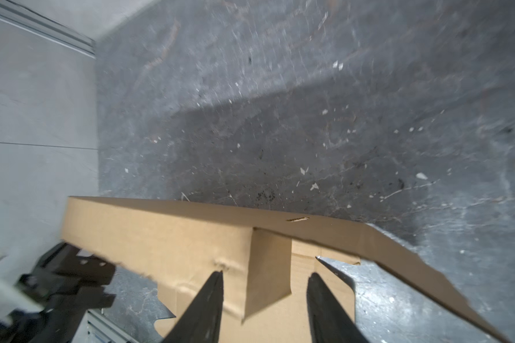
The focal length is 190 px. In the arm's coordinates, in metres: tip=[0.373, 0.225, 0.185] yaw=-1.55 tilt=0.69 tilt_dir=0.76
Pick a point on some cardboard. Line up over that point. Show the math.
Cardboard: pixel (174, 241)
Spot straight below the gripper: (328, 215)
Offset right in the picture ≈ -0.073 m
Offset up in the picture ≈ 0.006 m (as if seen from straight overhead; perspective puts the point's pixel below the landing spot)
Picture right, in the arm's axes = (cos(yaw), sin(yaw)) = (cos(-1.55), sin(-1.55)) = (0.021, -1.000)
Picture up, in the arm's axes = (-sin(yaw), cos(yaw)) = (1.000, 0.021)
Move = offset right · picture right + offset up · picture up = -0.073 · (0.021, -1.000) + 0.006 · (1.000, 0.021) = (0.004, 0.073) m
Target = tip + move = (0.373, 0.225) + (0.004, 0.073) = (0.377, 0.298) m
Length of the move = √(0.004² + 0.073²) = 0.073 m
Lined up before the move (within 0.02 m)? 0.073 ≥ 0.02, so no
